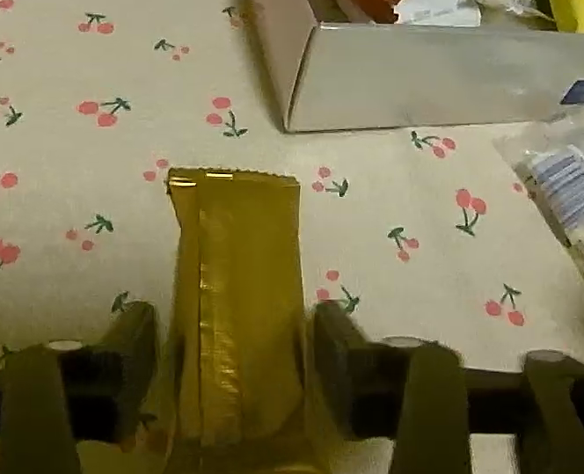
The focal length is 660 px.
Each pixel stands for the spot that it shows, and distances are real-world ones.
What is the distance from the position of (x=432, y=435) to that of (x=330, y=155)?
150 millimetres

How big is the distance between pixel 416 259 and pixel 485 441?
0.061 metres

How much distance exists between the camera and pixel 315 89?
0.200 m

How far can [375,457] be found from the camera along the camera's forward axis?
0.165 metres

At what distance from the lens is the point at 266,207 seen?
0.166m

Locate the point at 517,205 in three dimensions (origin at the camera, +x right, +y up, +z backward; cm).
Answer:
(7.9, 1.0, -22.0)

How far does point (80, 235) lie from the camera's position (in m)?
0.186

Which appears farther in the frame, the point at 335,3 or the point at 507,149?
the point at 335,3

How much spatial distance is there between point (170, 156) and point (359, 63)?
0.067 metres

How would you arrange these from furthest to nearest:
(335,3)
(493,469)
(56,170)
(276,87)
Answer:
(335,3)
(276,87)
(56,170)
(493,469)

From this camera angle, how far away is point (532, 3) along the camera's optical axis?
0.270 metres

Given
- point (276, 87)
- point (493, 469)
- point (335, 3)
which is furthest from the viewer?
point (335, 3)

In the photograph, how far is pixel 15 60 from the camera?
218mm

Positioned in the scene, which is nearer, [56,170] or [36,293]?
[36,293]

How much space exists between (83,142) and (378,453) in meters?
0.132

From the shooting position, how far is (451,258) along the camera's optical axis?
20.4cm

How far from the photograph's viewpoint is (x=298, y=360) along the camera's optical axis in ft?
0.477

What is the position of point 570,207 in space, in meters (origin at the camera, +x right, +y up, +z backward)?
(0.099, 0.008, -0.217)

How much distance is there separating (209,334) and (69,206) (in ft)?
0.243

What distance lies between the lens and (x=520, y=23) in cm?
27.1

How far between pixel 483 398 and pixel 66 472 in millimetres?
62

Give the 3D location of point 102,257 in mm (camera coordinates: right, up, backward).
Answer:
(-54, -6, -184)

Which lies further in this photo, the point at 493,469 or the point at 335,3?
the point at 335,3
